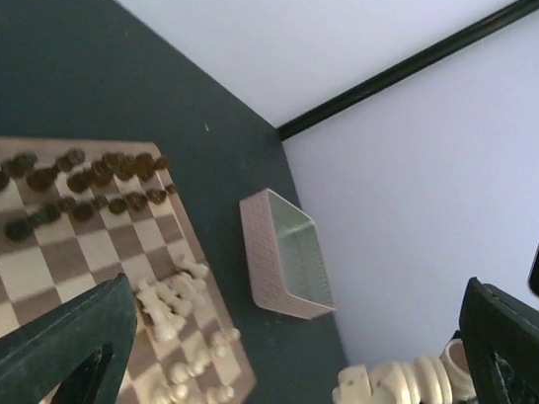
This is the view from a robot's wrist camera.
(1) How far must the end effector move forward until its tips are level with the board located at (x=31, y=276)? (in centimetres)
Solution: Around 12.4 cm to go.
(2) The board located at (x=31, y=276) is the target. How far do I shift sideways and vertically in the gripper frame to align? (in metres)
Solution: Go 0.179 m left and 0.103 m down.
